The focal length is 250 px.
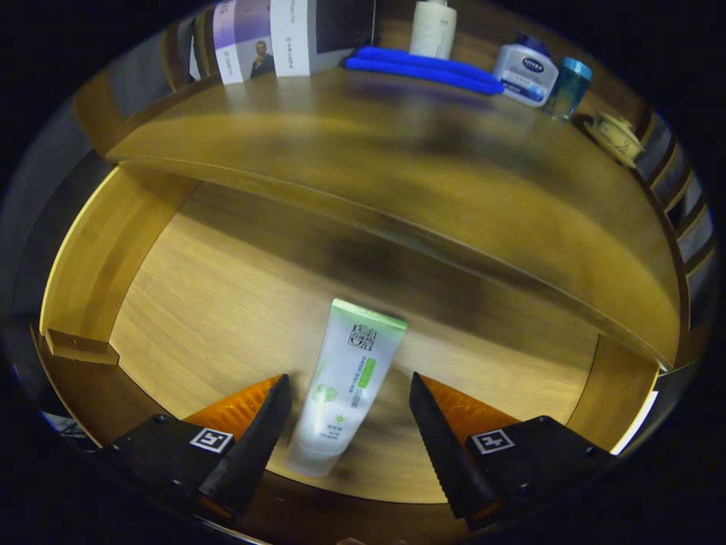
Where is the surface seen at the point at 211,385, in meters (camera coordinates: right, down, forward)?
(-0.114, 0.096, 0.142)

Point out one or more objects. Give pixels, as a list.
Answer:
- tube [345,382]
- teal cup [569,87]
- small dish [612,136]
- blue cloth [423,70]
- white jar [526,73]
- pale bottle [433,29]

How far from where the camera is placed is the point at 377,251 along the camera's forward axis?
0.605 ft

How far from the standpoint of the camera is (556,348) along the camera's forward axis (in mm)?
161

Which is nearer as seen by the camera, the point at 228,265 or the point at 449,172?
the point at 449,172

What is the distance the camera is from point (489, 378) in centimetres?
15.2

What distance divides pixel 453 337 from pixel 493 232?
4.42 inches

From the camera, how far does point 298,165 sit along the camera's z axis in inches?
3.41

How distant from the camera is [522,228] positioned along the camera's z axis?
3.09 inches

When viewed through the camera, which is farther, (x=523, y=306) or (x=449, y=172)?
(x=523, y=306)

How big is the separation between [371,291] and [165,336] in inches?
6.97

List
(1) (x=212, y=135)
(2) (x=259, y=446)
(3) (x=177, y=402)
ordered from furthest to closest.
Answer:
(3) (x=177, y=402) > (1) (x=212, y=135) > (2) (x=259, y=446)

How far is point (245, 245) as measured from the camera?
0.601 feet

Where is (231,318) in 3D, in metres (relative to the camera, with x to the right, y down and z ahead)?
(-0.097, 0.038, 0.162)

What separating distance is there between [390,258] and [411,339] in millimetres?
69

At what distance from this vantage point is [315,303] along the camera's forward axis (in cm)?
17.0

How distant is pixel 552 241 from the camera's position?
7.7 centimetres

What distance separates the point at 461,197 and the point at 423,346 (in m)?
0.119
